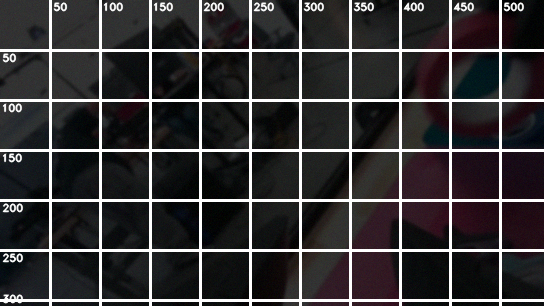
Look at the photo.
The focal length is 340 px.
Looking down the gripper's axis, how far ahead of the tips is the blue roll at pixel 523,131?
22.4 cm
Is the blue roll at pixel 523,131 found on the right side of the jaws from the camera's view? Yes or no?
yes
